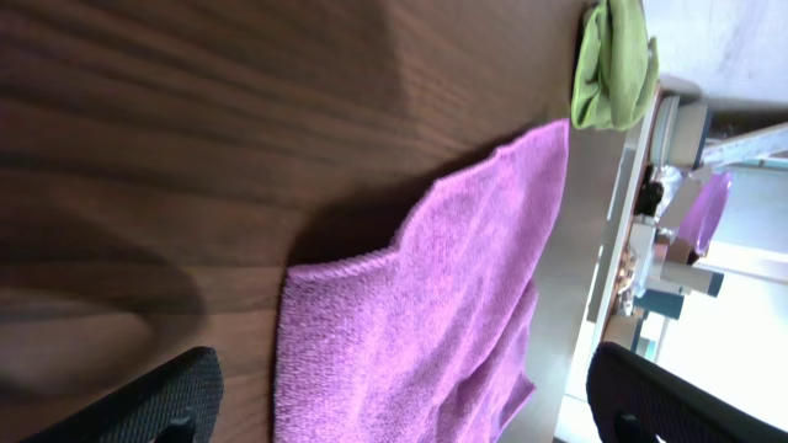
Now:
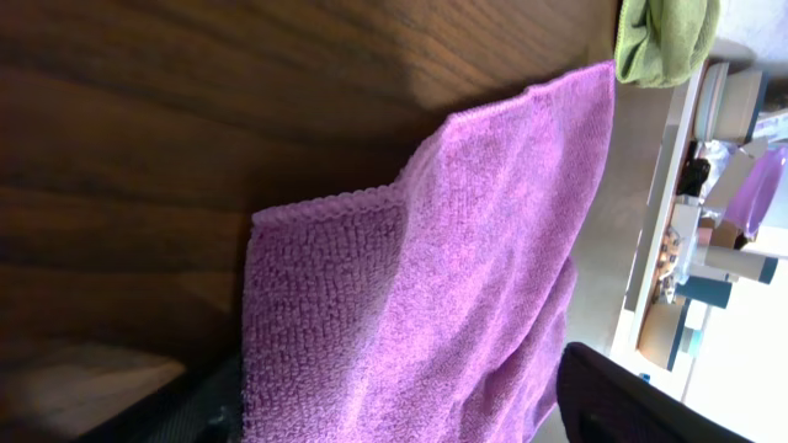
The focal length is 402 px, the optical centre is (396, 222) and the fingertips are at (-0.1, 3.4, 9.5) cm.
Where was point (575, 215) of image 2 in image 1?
[535, 247]
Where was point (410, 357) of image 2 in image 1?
[399, 368]
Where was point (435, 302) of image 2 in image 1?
[419, 324]
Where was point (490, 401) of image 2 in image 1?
[462, 405]
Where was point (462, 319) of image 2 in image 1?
[440, 337]
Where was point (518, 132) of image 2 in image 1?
[488, 188]
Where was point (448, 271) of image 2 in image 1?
[430, 299]
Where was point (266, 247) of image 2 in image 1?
[302, 294]
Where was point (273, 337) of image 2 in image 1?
[308, 358]
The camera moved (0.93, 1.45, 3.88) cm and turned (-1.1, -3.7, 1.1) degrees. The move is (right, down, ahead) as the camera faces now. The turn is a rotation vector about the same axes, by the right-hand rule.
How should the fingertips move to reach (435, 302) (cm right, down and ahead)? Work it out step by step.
Match in image 1: (419, 324)
Lens distortion: small
Corrected for the turn = (419, 324) rotated by (1.1, 3.7, -1.1) degrees = (447, 316)
Shift in y = 316 - 302 = 14 px
Pixels from centre = 316 - 222 = 94 px
Depth = (focal length * move down - pixels from centre * move ahead) / shift = (402 * 1.45 - 94 * 3.88) / 14 = (582.9 - 364.72) / 14 = 218.18 / 14 = 15.6 cm
Right of the camera = (x - centre x) * depth / focal length = (435 - 396) * 15.6 / 402 = 1.5 cm
Down from the camera = (y - centre y) * depth / focal length = (302 - 222) * 15.6 / 402 = 3.1 cm
Offset = (right, down, depth) - fingertips = (1.5, 3.1, 15.6) - (-0.1, 3.4, 9.5) = (1.6, -0.3, 6.1) cm
Is that point where the fingertips would close? no
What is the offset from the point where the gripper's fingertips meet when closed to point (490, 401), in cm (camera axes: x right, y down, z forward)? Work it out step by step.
Match in image 1: (462, 405)
Lens distortion: small
Corrected for the turn = (462, 405) rotated by (1.1, 3.7, -1.1) degrees = (492, 397)
Shift in y = 397 - 401 = -4 px, too small to triangulate
Estimated depth ≈ 21.3 cm
Right of the camera = (x - centre x) * depth / focal length = (490 - 396) * 21.3 / 402 = 5.0 cm
Down from the camera = (y - centre y) * depth / focal length = (401 - 222) * 21.3 / 402 = 9.5 cm
Offset = (right, down, depth) - fingertips = (5.0, 9.5, 21.3) - (-0.1, 3.4, 9.5) = (5.1, 6.1, 11.8) cm
Is that point where the fingertips would close? no
